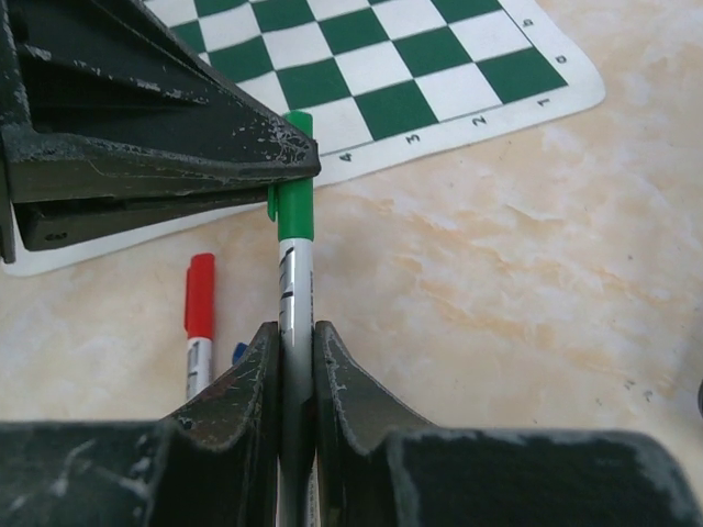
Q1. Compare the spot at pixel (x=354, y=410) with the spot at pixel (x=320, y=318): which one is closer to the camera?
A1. The spot at pixel (x=354, y=410).

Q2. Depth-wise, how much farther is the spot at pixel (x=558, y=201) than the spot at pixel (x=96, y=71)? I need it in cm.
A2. 13.5 centimeters.

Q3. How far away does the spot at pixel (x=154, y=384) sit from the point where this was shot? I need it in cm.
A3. 19.8 centimeters.

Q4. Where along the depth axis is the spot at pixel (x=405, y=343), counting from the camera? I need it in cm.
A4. 20.4 centimeters.

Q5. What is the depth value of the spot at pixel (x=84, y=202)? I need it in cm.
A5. 11.3 centimeters.

